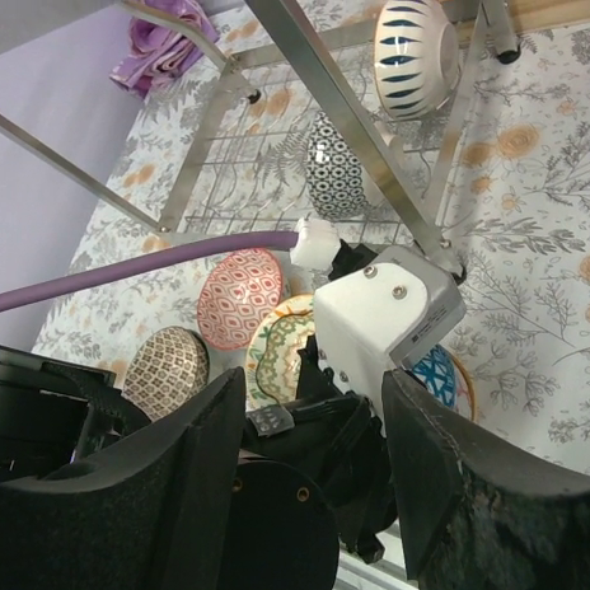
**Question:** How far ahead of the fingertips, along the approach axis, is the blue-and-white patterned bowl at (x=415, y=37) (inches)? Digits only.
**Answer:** 15.1

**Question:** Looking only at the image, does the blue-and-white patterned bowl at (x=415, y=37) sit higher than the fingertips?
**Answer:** yes

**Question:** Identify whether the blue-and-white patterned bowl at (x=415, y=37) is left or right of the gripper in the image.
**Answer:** right

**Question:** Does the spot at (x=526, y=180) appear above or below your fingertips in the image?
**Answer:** above

